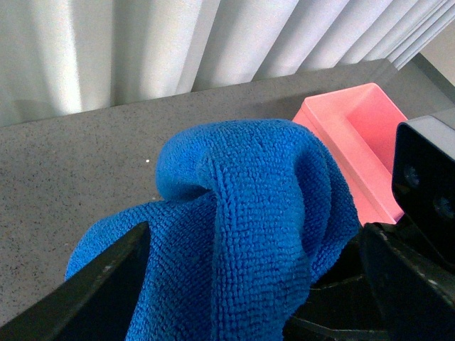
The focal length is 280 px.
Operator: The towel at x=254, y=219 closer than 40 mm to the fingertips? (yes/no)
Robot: yes
